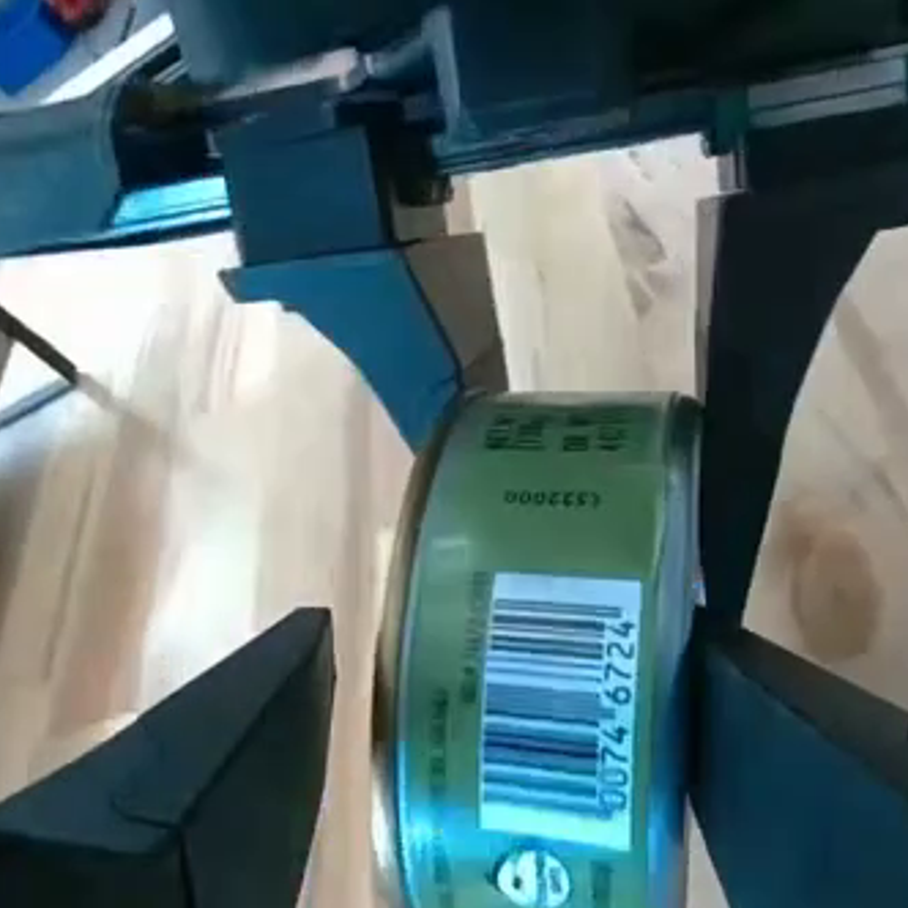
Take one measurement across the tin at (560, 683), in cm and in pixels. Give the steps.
Physical size ~ 3.1 cm
Edge pixels: (382, 675), (683, 690)
Size in pixels = sqrt((683 - 382)**2 + (690 - 675)**2) = 301 px
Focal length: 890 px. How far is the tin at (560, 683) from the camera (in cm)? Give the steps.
Depth = focal length * physical size / size in pixels = 890 * 3.1 / 301 = 9.2 cm
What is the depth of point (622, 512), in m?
0.094
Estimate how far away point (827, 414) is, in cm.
20.2
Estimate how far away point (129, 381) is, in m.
0.383
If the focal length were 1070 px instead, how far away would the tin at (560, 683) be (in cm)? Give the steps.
Depth = focal length * physical size / size in pixels = 1070 * 3.1 / 301 = 11.0 cm
